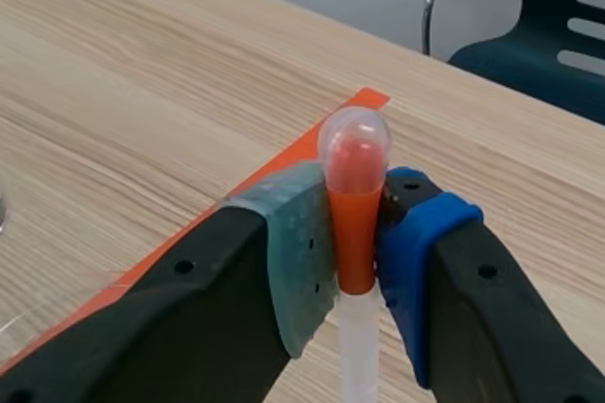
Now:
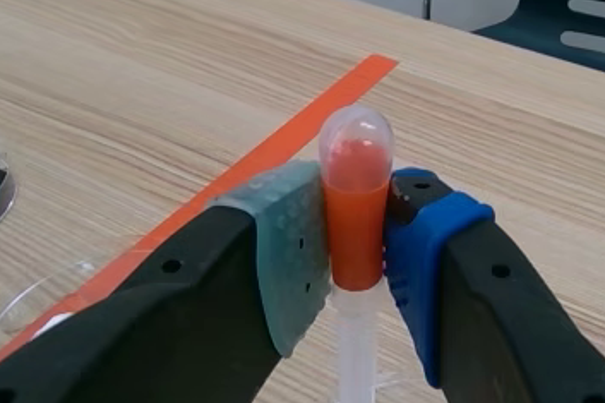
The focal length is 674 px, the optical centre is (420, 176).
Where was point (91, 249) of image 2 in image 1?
[76, 281]
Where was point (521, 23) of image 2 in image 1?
[520, 38]
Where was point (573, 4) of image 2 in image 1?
[572, 24]
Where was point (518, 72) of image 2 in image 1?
[505, 116]
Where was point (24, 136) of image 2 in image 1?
[18, 156]
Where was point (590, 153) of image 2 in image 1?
[567, 206]
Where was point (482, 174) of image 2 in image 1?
hidden
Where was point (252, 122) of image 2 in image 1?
[242, 155]
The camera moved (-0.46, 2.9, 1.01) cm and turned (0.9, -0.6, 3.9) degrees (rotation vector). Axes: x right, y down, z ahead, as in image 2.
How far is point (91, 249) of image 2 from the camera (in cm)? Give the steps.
In image 1: (76, 281)
Lens distortion: small
With the camera's turn undone = (76, 281) rotated by (-0.9, 0.6, -3.9) degrees = (92, 314)
Shift in y = 314 - 249 = 65 px
Pixels from centre = 314 - 176 = 138 px
Depth = (focal length * move down - pixels from centre * move ahead) / shift = (674 * 2.9 - 138 * 1.01) / 65 = (1954.6 - 139.38) / 65 = 1815.22 / 65 = 27.9 cm
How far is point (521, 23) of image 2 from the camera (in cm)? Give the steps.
In image 1: (520, 38)
Lens distortion: small
With the camera's turn undone = (520, 38) rotated by (-0.9, 0.6, -3.9) degrees = (518, 42)
Shift in y = 42 - 23 = 19 px
Pixels from centre = 42 - 176 = -134 px
Depth = (focal length * move down - pixels from centre * move ahead) / shift = (674 * 2.9 - (-134) * 1.01) / 19 = (1954.6 - (-135.34)) / 19 = 2089.94 / 19 = 110.0 cm
